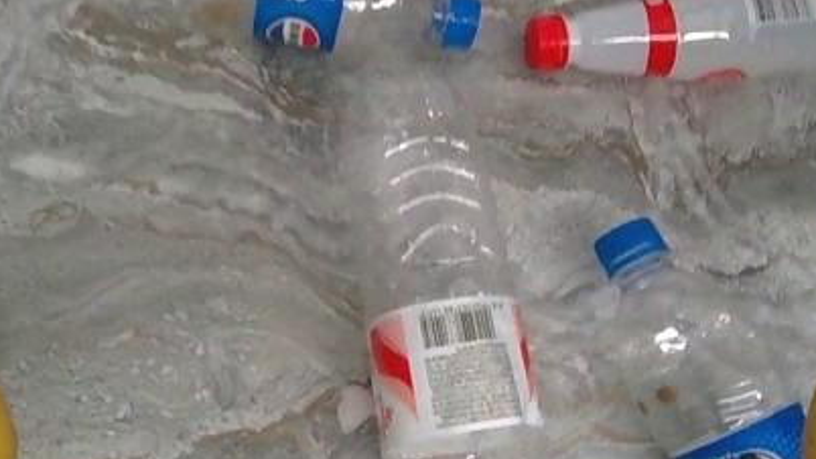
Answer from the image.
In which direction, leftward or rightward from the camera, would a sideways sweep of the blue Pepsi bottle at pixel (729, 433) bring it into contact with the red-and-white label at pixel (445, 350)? leftward
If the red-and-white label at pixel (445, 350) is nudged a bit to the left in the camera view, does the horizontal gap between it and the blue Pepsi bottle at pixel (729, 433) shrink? no
